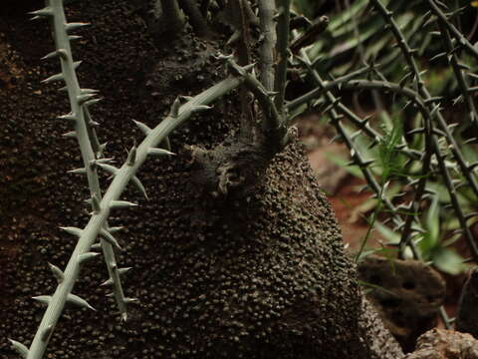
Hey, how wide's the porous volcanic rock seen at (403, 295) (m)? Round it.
That'd be about 0.10 meters.
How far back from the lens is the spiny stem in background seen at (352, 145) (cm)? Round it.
It's 117 centimeters away.
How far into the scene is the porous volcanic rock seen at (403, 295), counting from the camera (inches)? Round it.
Roughly 46 inches.
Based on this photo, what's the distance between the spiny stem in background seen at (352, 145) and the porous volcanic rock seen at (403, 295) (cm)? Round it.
My estimate is 18 centimeters.
